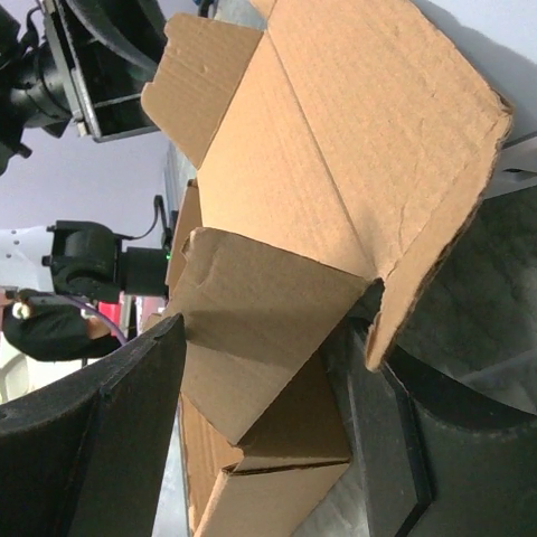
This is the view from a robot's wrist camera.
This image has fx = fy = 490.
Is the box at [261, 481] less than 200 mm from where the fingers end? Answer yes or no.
Yes.

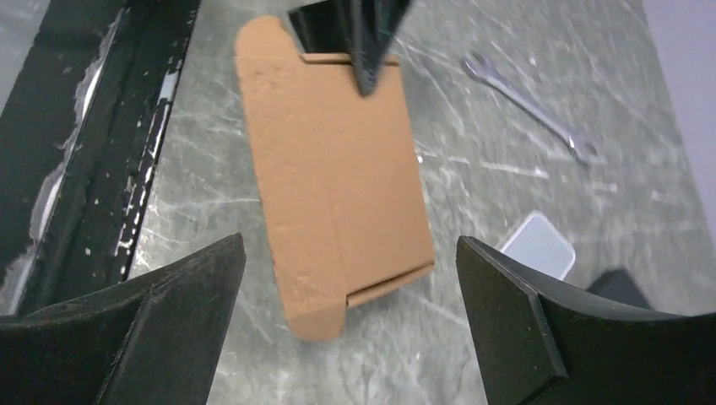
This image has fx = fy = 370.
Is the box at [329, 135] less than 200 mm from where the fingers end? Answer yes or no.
Yes.

